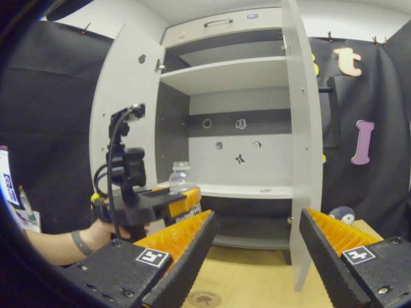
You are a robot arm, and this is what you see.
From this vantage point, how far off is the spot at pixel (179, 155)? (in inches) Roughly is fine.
31 inches.
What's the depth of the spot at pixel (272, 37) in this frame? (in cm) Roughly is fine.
47 centimeters.
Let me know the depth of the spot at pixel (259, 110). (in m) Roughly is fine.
0.72 meters.
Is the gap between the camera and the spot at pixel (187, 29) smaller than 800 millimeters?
Yes.
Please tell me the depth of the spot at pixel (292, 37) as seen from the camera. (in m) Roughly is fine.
0.24 meters.
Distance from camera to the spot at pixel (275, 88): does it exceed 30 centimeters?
Yes.
